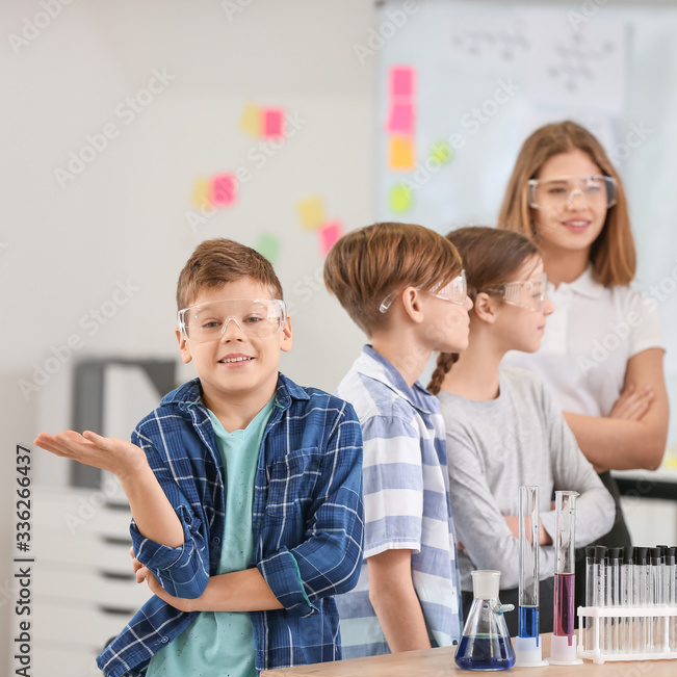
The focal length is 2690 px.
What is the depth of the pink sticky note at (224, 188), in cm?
631.6
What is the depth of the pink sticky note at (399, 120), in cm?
675.2
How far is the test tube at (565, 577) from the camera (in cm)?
363.3
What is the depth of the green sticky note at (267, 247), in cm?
645.7
